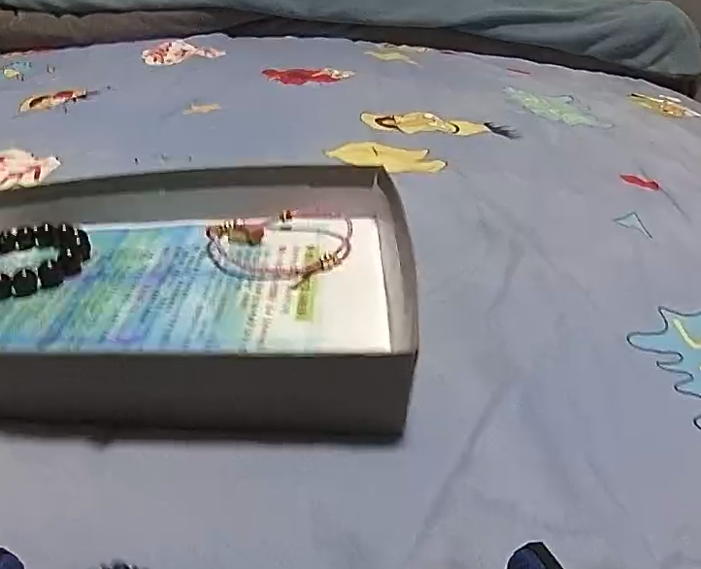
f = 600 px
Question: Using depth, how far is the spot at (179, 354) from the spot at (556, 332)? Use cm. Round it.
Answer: 17 centimetres

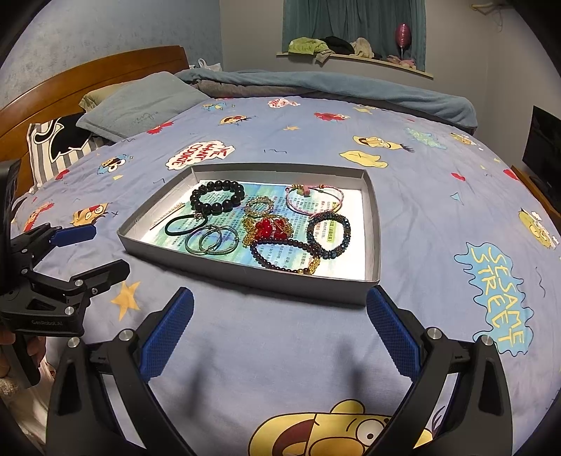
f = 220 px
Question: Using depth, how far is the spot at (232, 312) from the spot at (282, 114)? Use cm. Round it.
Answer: 72 centimetres

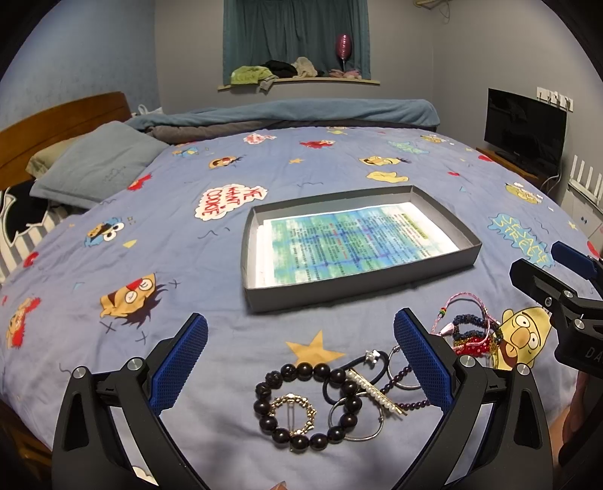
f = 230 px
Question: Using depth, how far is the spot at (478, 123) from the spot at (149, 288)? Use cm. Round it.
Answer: 224 centimetres

